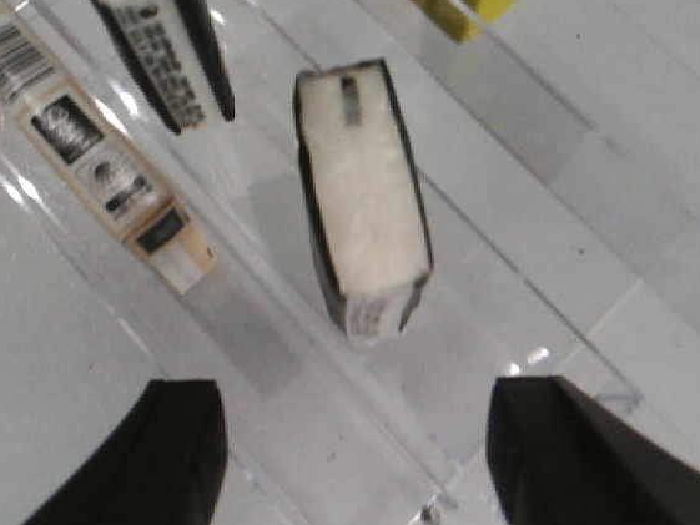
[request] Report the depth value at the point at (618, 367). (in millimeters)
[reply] 282 mm
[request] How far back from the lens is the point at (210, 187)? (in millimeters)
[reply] 292 mm
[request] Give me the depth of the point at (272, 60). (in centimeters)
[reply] 31.0 cm
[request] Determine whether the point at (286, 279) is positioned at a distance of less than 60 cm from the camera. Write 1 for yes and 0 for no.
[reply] 1
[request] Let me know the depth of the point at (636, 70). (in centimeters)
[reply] 32.0 cm
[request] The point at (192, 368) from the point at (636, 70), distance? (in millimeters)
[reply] 266 mm
